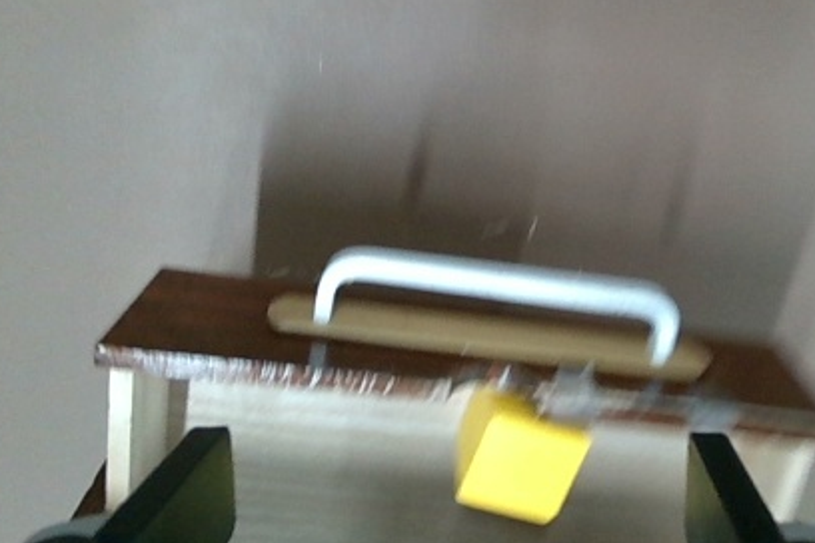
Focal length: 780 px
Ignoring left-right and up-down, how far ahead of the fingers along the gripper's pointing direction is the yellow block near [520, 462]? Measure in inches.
7.4

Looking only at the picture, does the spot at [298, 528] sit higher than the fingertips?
no

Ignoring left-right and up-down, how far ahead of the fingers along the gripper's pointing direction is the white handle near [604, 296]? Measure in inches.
8.4

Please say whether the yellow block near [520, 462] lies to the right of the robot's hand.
yes

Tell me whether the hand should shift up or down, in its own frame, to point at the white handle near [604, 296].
down

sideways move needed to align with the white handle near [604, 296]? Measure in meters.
right by 0.055

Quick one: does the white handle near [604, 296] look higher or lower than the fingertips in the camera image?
higher

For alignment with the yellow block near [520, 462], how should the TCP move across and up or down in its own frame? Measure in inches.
right by 0.5 and down by 3.9

